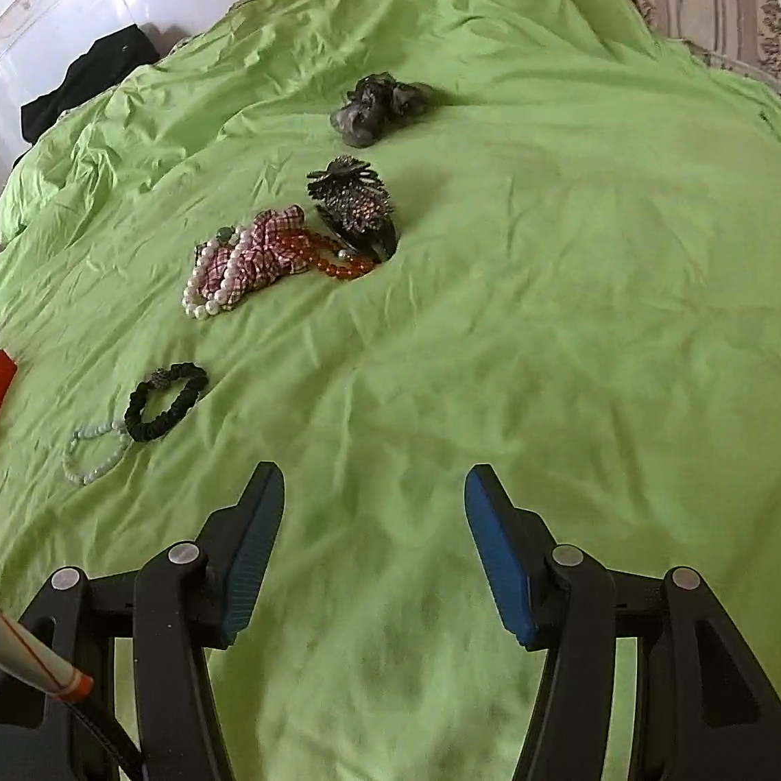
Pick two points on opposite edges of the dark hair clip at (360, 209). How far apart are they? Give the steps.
Real size ~ 4.8 cm
Endpoints: (328, 229), (389, 192)
Apparent size = sqrt((389 - 328)**2 + (229 - 192)**2) = 71 px
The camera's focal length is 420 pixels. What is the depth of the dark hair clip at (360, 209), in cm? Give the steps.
Distance = focal length * real size / apparent size = 420 * 4.8 / 71 = 28.4 cm
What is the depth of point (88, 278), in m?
0.39
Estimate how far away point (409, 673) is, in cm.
11.0
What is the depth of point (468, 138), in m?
0.32
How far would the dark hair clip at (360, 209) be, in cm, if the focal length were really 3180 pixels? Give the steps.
Distance = focal length * real size / apparent size = 3180 * 4.8 / 71 = 215.0 cm
